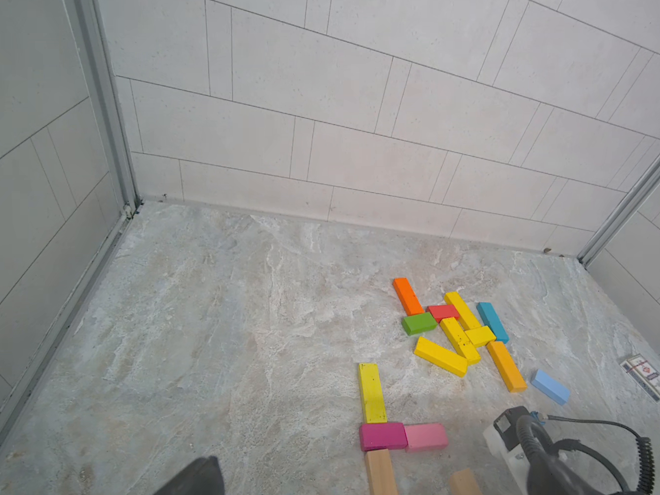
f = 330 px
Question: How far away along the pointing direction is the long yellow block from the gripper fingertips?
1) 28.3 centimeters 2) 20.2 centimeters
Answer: 1)

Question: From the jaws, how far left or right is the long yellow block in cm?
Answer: left by 0.9 centimeters

